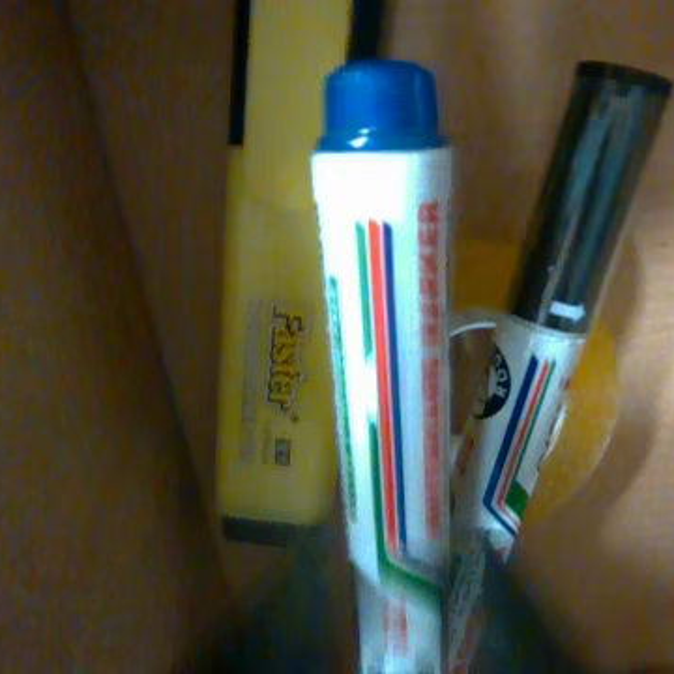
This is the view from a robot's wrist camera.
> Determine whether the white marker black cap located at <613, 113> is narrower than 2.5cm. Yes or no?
yes
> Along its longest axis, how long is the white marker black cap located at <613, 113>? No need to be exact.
3cm
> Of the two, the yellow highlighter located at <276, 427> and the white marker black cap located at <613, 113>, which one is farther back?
the yellow highlighter
